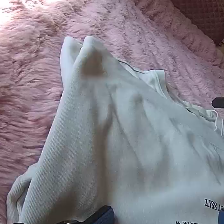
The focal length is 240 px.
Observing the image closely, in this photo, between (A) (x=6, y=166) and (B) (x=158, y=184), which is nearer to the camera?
(A) (x=6, y=166)

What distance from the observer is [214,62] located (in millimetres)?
1500

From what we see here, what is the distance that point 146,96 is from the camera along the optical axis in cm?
30.8

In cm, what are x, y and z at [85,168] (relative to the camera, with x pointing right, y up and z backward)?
(-1.9, -3.7, -15.9)

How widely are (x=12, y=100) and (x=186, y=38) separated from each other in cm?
152.9

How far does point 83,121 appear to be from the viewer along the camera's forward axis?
0.607 feet

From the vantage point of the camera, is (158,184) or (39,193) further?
(158,184)

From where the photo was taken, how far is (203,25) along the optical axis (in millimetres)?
1856

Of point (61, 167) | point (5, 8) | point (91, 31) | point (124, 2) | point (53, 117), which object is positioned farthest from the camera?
point (124, 2)

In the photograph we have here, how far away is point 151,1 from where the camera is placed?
1429 millimetres

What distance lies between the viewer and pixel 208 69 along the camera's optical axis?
4.205ft

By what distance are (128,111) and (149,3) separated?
136.2cm

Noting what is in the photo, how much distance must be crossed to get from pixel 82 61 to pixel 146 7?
1309 millimetres

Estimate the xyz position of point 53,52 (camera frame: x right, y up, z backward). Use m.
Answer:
(-0.067, 0.067, -0.262)

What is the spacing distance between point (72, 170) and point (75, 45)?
0.581 ft

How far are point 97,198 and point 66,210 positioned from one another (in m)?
0.03

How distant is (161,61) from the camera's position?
583 mm

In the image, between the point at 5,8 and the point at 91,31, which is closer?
the point at 5,8

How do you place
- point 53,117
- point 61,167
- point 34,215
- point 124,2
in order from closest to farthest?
point 34,215, point 61,167, point 53,117, point 124,2

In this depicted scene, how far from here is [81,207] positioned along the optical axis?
14.1 centimetres

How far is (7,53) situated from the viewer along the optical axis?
20.8 centimetres

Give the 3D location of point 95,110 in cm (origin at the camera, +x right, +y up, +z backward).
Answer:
(-1.4, 0.1, -21.2)
